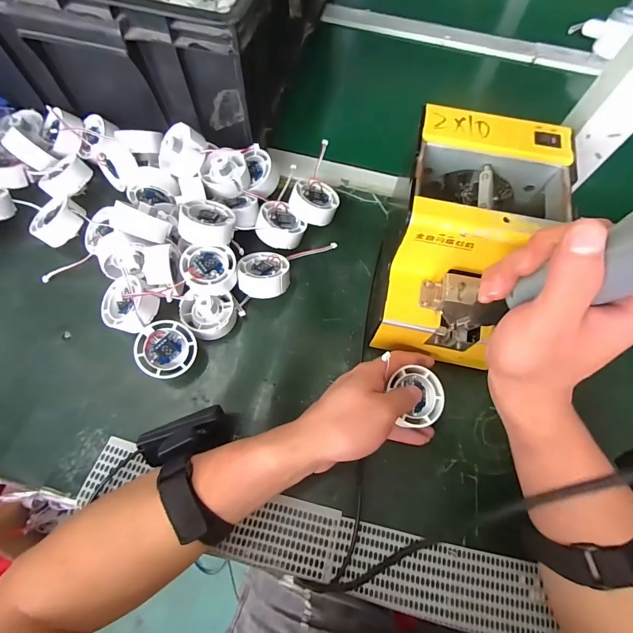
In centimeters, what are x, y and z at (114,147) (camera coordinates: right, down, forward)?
(-23.3, -19.5, 41.3)

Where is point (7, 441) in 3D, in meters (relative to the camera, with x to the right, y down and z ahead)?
(-0.288, 0.116, 0.333)

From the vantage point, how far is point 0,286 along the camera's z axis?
409 mm

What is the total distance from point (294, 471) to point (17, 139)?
47.3 centimetres

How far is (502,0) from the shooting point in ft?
2.771

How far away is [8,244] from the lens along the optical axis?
416mm

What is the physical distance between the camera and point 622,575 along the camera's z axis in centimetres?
21.3

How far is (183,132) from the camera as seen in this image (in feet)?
1.285

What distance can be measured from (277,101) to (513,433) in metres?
0.492

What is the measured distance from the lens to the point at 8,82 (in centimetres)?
43.7

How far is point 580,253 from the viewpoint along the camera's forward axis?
0.161 m

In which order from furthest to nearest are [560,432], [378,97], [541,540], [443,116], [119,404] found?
[378,97] → [119,404] → [443,116] → [541,540] → [560,432]

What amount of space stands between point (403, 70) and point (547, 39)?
1.102 ft

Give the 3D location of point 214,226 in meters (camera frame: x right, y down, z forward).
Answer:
(-0.100, -0.088, 0.351)

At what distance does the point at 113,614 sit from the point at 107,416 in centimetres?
15.6

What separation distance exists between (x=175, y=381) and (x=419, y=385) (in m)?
0.234

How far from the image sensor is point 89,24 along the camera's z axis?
1.093 feet

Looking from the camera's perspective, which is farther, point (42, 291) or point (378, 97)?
point (378, 97)

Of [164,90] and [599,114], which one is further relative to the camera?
[164,90]

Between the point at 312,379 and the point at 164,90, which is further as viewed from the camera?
the point at 164,90

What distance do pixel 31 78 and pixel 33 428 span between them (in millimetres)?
403

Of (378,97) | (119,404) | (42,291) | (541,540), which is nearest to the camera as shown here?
(541,540)

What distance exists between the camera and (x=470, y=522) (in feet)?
1.031
